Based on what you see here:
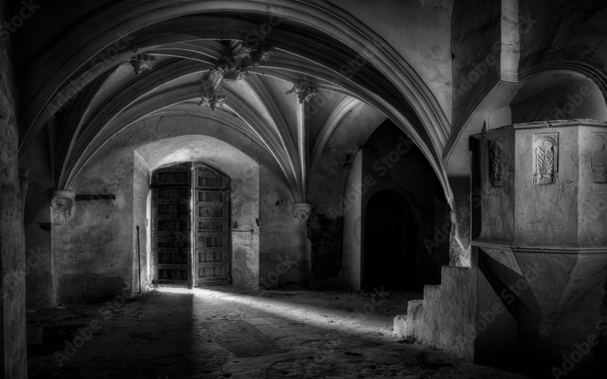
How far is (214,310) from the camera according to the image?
343 inches

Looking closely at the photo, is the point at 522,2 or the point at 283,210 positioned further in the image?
the point at 283,210

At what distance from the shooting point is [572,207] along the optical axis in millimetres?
4646

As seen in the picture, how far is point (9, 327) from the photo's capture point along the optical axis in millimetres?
3065

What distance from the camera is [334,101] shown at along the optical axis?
396 inches

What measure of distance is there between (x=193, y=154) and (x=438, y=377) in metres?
8.32

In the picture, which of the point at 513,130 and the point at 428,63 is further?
the point at 428,63

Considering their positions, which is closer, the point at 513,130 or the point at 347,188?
the point at 513,130

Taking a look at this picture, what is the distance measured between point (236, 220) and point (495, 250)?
7663 mm

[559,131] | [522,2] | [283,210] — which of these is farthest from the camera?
[283,210]

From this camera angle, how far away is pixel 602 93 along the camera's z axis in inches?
194

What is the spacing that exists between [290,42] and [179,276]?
24.5 feet

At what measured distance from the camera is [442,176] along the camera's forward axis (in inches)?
258

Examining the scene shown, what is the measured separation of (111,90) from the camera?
8.51 meters

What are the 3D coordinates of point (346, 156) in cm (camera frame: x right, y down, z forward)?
(104, -80, 1119)

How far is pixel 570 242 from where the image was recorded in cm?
461

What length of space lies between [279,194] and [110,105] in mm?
4485

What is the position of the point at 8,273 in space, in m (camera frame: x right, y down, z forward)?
(-2.02, 0.58, 3.10)

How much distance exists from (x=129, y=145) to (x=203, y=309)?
13.2 feet

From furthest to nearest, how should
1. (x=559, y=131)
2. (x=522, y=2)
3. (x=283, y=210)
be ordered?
1. (x=283, y=210)
2. (x=522, y=2)
3. (x=559, y=131)

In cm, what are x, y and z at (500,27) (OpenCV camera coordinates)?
(232, -192, 552)

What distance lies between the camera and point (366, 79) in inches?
276

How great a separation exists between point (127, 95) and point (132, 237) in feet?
10.6
